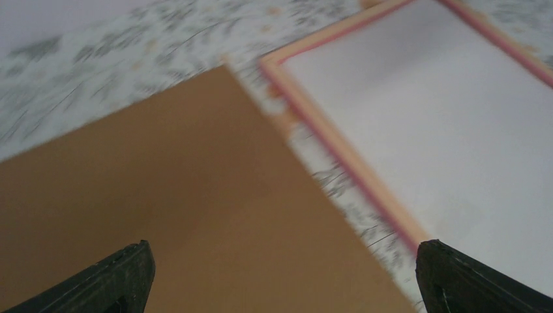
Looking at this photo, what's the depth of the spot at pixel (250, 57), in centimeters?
Somewhere near 36.8 centimeters.
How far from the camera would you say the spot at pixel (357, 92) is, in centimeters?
That's 35.9 centimeters.
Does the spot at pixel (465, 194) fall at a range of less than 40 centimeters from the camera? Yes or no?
yes
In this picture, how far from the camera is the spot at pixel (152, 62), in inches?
13.7 inches from the camera.
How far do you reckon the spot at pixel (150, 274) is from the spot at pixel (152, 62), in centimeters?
It's about 31.8 centimeters.
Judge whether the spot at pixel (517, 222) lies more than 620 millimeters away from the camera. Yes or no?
no
